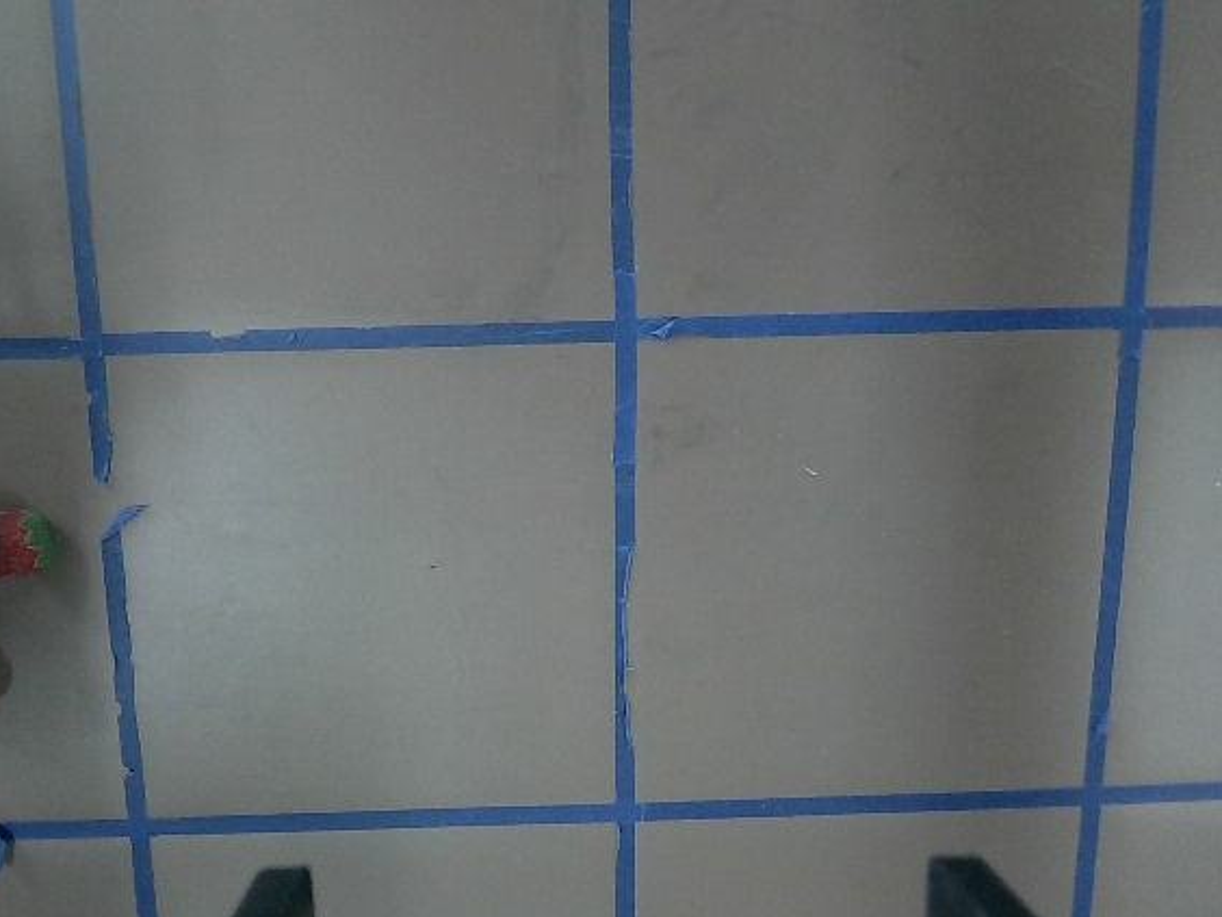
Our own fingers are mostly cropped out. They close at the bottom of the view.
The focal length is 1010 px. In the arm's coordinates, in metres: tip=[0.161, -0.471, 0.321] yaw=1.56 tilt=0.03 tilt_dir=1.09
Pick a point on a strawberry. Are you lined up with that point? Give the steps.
Strawberry: at (18, 547)
Spot straight below the gripper: (554, 565)
Offset right in the image: about -0.240 m
Offset up in the image: about 0.019 m
Image right, in the arm's axes = (cos(yaw), sin(yaw)) = (cos(1.56), sin(1.56)) = (0.011, 1.000)
Image up, in the arm's axes = (-sin(yaw), cos(yaw)) = (-1.000, 0.011)
Move = offset right * image right + offset up * image up = -0.240 * (0.011, 1.000) + 0.019 * (-1.000, 0.011) = (-0.022, -0.240) m
New position = tip + move = (0.161, -0.471) + (-0.022, -0.240) = (0.139, -0.711) m
Distance to move = sqrt((-0.022)^2 + (-0.240)^2) = 0.241 m
Lined up (within 0.02 m)? 0.241 >= 0.02, so no
